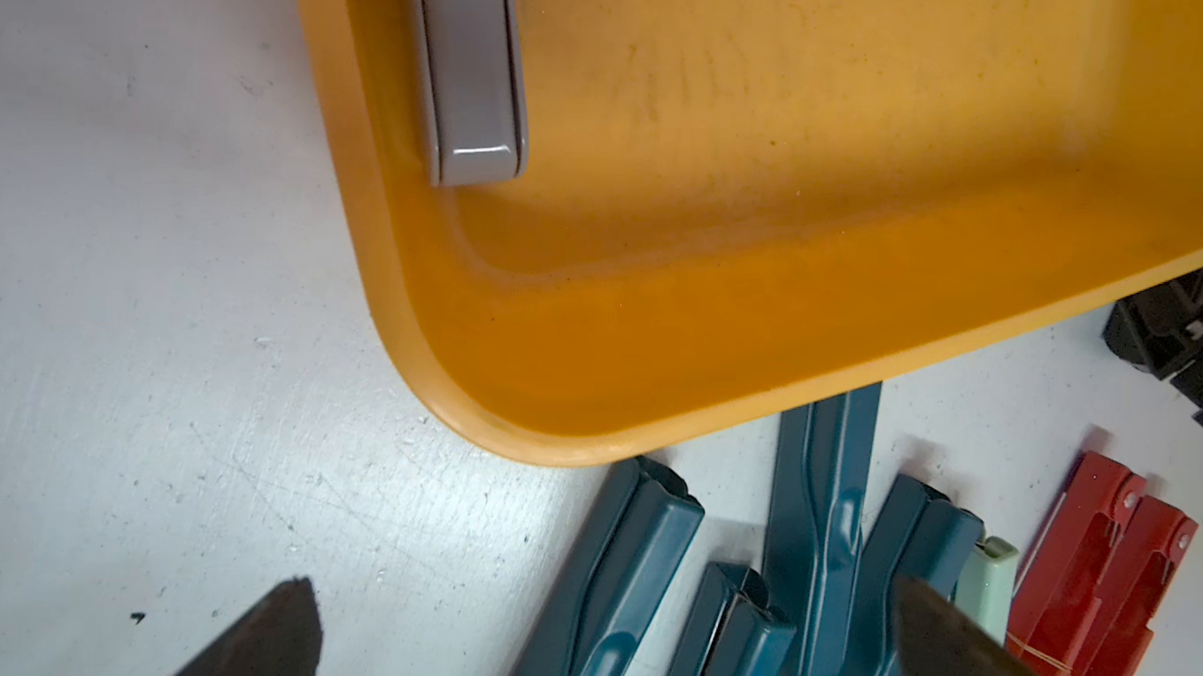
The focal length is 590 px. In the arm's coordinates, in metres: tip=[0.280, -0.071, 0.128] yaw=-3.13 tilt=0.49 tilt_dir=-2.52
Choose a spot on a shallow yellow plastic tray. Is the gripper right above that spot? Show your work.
Shallow yellow plastic tray: at (915, 4)
Going straight down, the gripper lands at: (456, 378)
Gap right in the picture ≈ 0.188 m
Gap up in the picture ≈ 0.123 m
Picture right, in the arm's axes = (cos(yaw), sin(yaw)) = (cos(-3.13), sin(-3.13)) = (-1.000, -0.012)
Picture up, in the arm's axes = (-sin(yaw), cos(yaw)) = (0.012, -1.000)
Move = gap right · picture right + gap up · picture up = 0.188 · (-1.000, -0.012) + 0.123 · (0.012, -1.000) = (-0.187, -0.125) m
Goal = tip + move = (0.280, -0.071) + (-0.187, -0.125) = (0.093, -0.196) m
Distance to move = √((-0.187)² + (-0.125)²) = 0.225 m
Lined up (within 0.02 m)? 0.225 ≥ 0.02, so no
